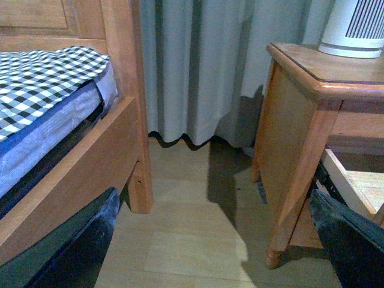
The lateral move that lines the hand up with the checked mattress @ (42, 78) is 0.217 meters to the left.
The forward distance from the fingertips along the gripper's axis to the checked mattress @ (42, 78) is 0.258 meters.
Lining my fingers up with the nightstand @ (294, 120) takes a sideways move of 0.193 meters to the right.
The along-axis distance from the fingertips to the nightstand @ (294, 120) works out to 0.355 meters.
